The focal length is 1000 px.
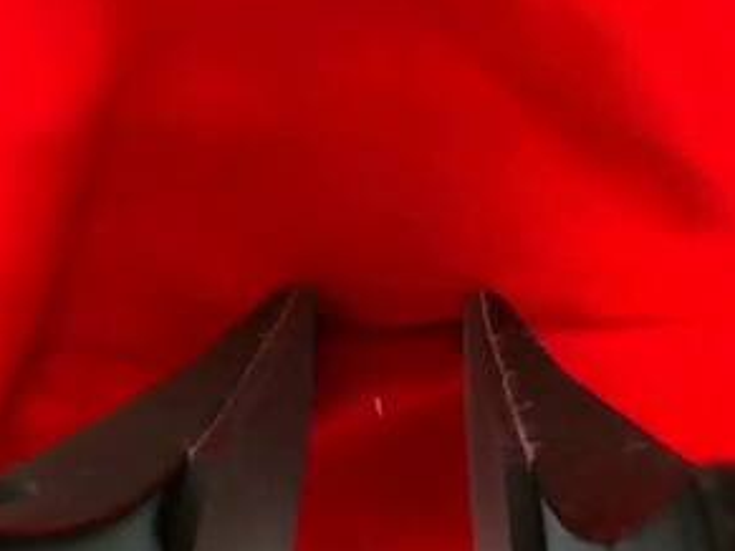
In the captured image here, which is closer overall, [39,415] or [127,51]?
[127,51]

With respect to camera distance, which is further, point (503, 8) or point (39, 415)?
point (39, 415)

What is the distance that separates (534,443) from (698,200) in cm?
6.0

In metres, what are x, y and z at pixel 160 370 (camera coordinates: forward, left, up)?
(0.150, 0.030, -0.014)

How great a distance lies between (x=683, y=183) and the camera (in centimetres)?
13.1

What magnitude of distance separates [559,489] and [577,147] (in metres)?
0.067

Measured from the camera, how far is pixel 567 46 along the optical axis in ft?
0.402

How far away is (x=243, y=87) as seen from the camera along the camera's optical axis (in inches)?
5.15

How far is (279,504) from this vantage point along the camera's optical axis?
12.4 cm

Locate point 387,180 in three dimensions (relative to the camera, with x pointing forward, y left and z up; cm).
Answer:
(13.4, -0.3, 1.3)

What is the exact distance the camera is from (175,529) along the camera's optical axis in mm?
78

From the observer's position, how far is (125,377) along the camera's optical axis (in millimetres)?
150

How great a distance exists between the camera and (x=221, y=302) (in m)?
0.144

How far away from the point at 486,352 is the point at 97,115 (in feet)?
0.195

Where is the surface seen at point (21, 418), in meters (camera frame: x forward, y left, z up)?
(0.151, 0.051, -0.021)

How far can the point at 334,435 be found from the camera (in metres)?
0.152

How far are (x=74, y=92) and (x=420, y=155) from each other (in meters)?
0.046

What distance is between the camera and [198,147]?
135 mm

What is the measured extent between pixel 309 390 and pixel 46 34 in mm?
61

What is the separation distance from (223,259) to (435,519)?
0.053 m

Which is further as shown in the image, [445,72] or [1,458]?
[1,458]
